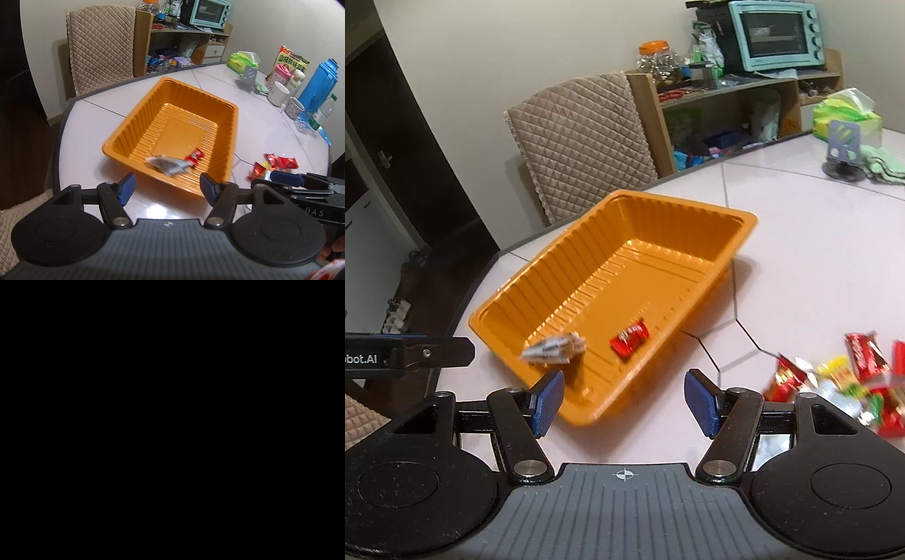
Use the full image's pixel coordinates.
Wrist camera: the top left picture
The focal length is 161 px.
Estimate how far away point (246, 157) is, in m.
0.379
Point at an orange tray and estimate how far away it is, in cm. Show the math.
Location: (138, 120)
Opposite edges: (127, 115), (233, 156)
Size in the image = √((233 - 127)² + (156 - 115)²) = 114 px
True size ≈ 21.7 cm
Distance from the camera = focal length × true size / size in the image = 161 × 21.7 / 114 = 30.6 cm
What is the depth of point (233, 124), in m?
0.344
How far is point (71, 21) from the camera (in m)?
0.585
